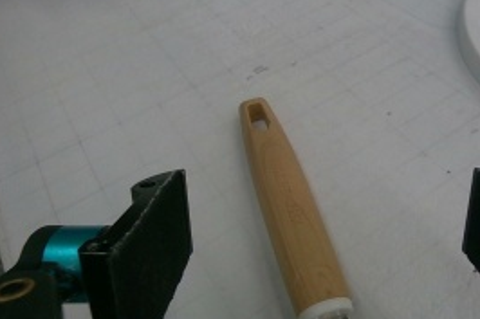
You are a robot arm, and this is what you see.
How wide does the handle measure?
22 millimetres, roughly.
